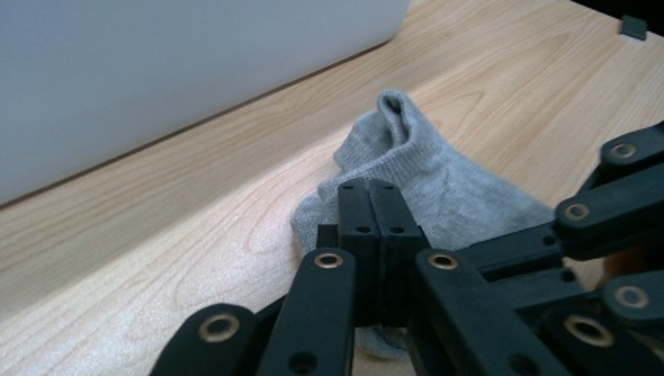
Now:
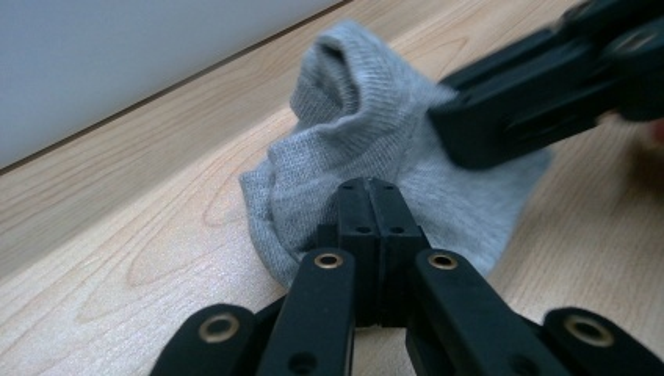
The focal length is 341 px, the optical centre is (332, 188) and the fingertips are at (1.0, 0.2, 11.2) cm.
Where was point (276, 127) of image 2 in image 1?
[312, 162]
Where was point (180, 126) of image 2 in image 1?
[222, 154]
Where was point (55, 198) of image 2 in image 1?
[103, 215]
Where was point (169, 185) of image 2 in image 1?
[213, 210]
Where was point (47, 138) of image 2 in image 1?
[99, 157]
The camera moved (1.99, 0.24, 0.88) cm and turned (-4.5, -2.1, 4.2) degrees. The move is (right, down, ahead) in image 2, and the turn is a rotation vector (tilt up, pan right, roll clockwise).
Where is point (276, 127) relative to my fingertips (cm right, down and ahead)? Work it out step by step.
In image 1: (312, 162)
Lens distortion: small
Corrected for the turn = (312, 162) rotated by (4.5, 2.1, -4.2) degrees = (322, 136)
Parallax in x = 322 − 276 = 46 px
Pixels from centre = 322 − 332 = -10 px
Depth = (focal length × move right − pixels from centre × move ahead) / parallax = (341 × 1.99 − (-10) × 0.88) / 46 = (678.59 − (-8.8)) / 46 = 687.39 / 46 = 14.9 cm
Right of the camera = (x − centre x) × depth / focal length = (276 − 332) × 14.9 / 341 = -2.4 cm
Down from the camera = (y − centre y) × depth / focal length = (127 − 188) × 14.9 / 341 = -2.7 cm
From the fingertips = (right, down, depth) − fingertips = (-2.4, -2.7, 14.9) − (1.0, 0.2, 11.2) = (-3.4, -2.9, 3.7) cm
Between the fingers? no
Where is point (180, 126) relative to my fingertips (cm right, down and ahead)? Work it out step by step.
In image 1: (222, 154)
Lens distortion: small
Corrected for the turn = (222, 154) rotated by (4.5, 2.1, -4.2) degrees = (231, 135)
Parallax in x = 231 − 180 = 51 px
Pixels from centre = 231 − 332 = -101 px
Depth = (focal length × move right − pixels from centre × move ahead) / parallax = (341 × 1.99 − (-101) × 0.88) / 51 = (678.59 − (-88.88)) / 51 = 767.47 / 51 = 15.0 cm
Right of the camera = (x − centre x) × depth / focal length = (180 − 332) × 15.0 / 341 = -6.7 cm
Down from the camera = (y − centre y) × depth / focal length = (126 − 188) × 15.0 / 341 = -2.7 cm
From the fingertips = (right, down, depth) − fingertips = (-6.7, -2.7, 15.0) − (1.0, 0.2, 11.2) = (-7.7, -2.9, 3.8) cm
Between the fingers? no
